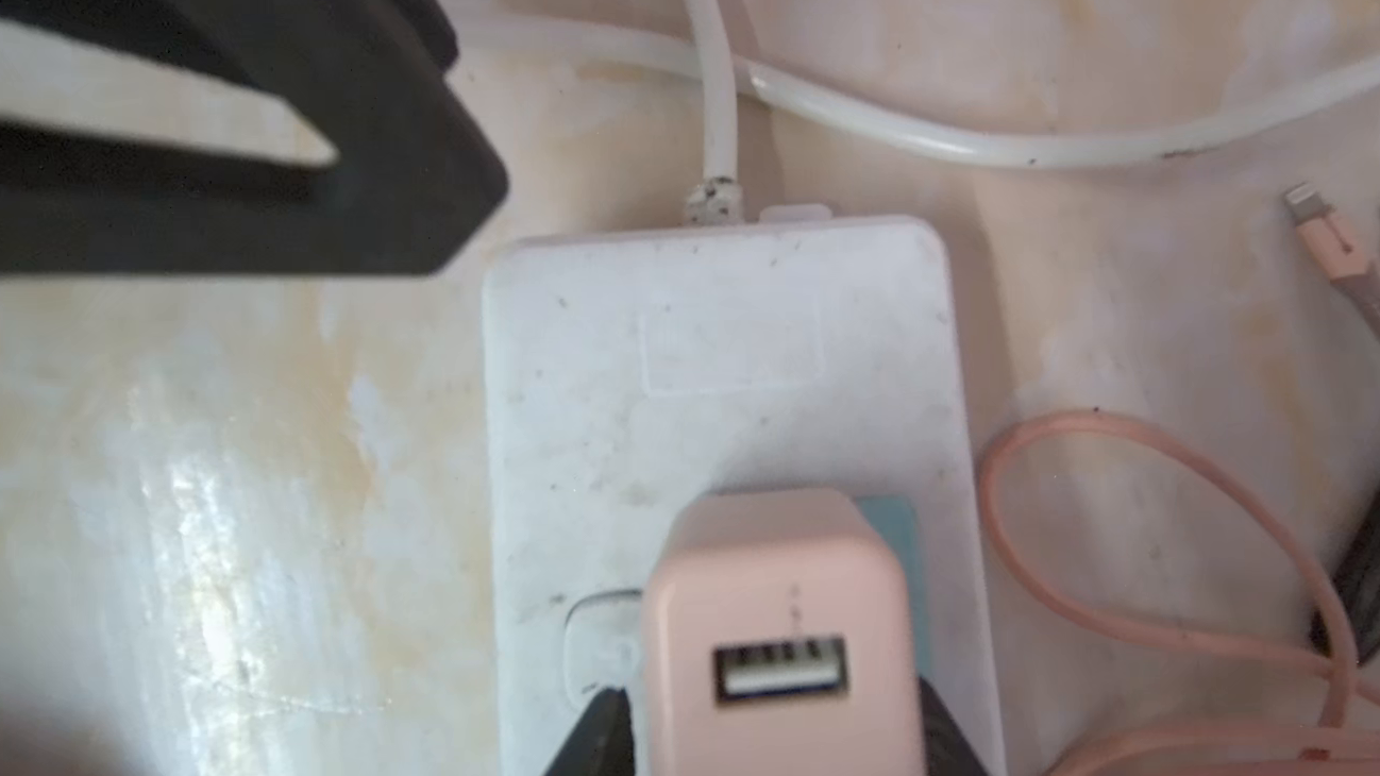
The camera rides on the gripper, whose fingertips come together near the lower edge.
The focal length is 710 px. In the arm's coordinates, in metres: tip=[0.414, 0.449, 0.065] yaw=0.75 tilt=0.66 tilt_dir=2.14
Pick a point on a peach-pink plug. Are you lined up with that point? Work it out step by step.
Peach-pink plug: pixel (777, 592)
Going straight down, the gripper lands at: (764, 728)
Error right in the image ≈ -0.002 m
Error up in the image ≈ 0.020 m
Image right, in the arm's axes = (cos(yaw), sin(yaw)) = (cos(0.75), sin(0.75)) = (0.732, 0.682)
Image up, in the arm's axes = (-sin(yaw), cos(yaw)) = (-0.682, 0.732)
Move = error right × image right + error up × image up = -0.002 × (0.732, 0.682) + 0.020 × (-0.682, 0.732) = (-0.015, 0.013) m
Target = tip + move = (0.414, 0.449) + (-0.015, 0.013) = (0.399, 0.462) m
Distance to move = √((-0.015)² + 0.013²) = 0.01985 m
Lined up (within 0.02 m)? 0.01985 < 0.02, so yes
